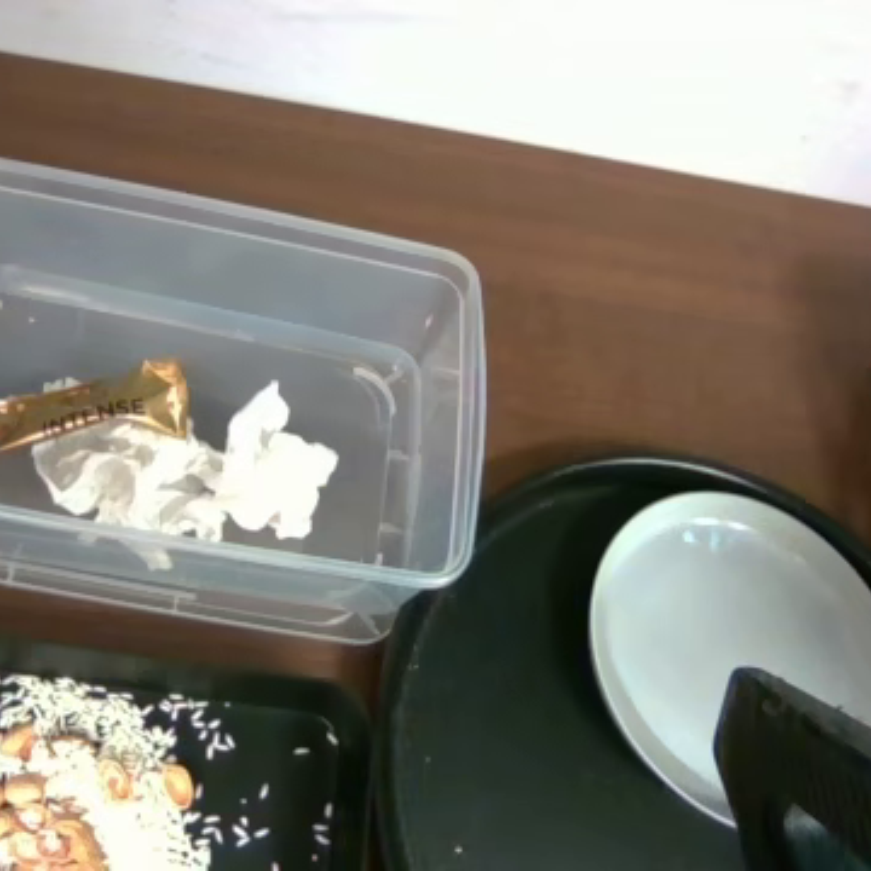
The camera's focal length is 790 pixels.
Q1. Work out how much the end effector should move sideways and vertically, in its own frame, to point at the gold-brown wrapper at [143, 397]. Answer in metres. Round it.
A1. Left: 0.10m; down: 0.09m

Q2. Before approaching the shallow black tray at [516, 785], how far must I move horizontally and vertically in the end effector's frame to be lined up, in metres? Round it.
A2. Right: 0.09m; down: 0.26m

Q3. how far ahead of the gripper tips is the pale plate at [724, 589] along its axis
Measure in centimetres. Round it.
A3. 31cm

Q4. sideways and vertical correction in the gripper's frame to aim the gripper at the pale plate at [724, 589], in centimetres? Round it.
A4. Right: 23cm; down: 21cm

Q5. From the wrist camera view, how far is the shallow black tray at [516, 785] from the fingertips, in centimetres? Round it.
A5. 35cm

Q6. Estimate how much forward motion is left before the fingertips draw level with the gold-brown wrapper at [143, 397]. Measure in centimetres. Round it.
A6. 30cm

